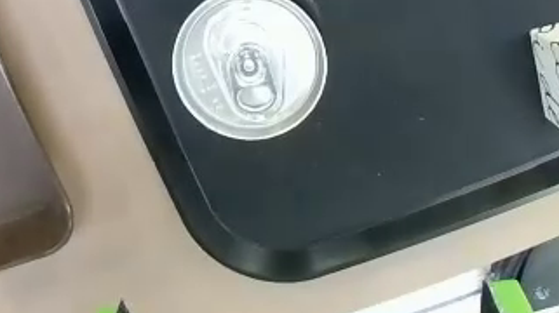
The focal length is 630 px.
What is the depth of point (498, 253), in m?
0.358
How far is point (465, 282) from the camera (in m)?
0.538
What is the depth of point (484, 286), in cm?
14.3
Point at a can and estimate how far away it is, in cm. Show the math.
Location: (249, 66)
Opposite edges: (195, 9), (303, 118)
Size in the image = sqrt((303 - 195)**2 + (118 - 9)**2) = 153 px
Real size ~ 5.1 cm
Depth = focal length * real size / size in the image = 630 * 5.1 / 153 = 21.0 cm
